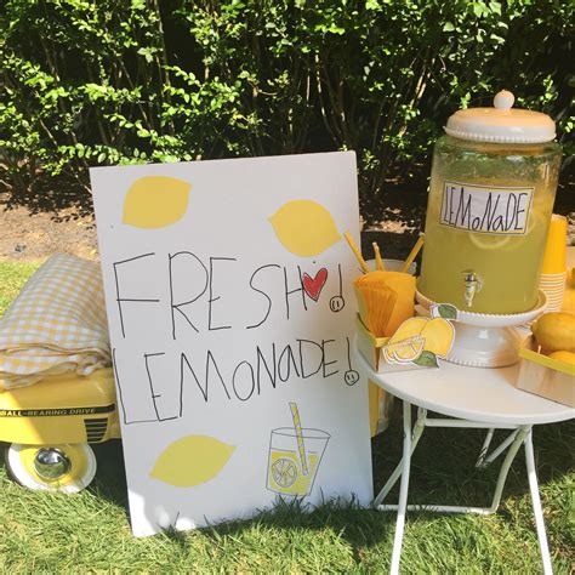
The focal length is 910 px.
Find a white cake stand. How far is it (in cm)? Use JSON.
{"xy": [487, 335], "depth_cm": 163.1}
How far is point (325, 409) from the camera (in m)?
1.96
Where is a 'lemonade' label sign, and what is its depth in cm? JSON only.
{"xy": [233, 335], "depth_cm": 188.5}
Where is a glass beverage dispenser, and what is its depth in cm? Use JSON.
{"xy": [490, 209], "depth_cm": 153.2}
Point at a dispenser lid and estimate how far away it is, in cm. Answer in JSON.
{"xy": [501, 123], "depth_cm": 151.0}
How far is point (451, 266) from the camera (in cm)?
160.7
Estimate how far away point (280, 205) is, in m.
1.85
